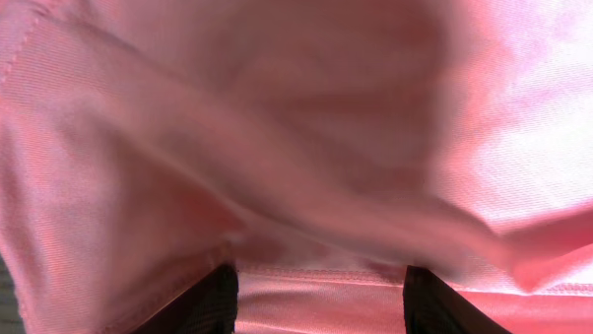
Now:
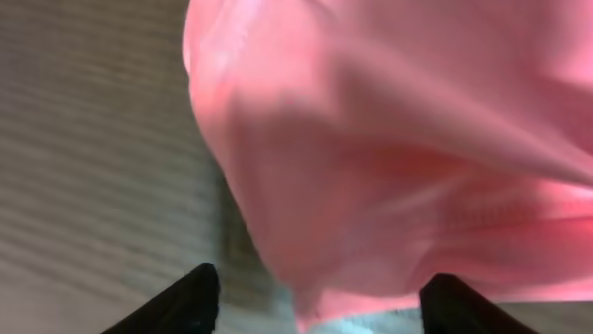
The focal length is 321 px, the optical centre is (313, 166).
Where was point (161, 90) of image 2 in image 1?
out of view
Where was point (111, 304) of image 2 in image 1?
out of view
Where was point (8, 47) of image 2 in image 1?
out of view
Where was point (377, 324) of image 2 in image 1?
out of view
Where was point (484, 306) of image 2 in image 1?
on the gripper
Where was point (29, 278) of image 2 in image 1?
out of view
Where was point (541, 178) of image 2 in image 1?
[334, 262]
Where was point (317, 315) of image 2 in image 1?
out of view
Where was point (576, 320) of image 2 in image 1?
out of view
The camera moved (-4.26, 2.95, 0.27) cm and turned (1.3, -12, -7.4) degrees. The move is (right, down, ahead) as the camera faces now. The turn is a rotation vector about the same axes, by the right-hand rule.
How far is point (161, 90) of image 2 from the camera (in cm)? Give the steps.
In image 1: out of view, so can't triangulate
Estimated depth ≈ 9.8 cm
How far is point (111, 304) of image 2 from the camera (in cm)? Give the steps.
In image 1: out of view, so can't triangulate
Estimated depth ≈ 11.5 cm
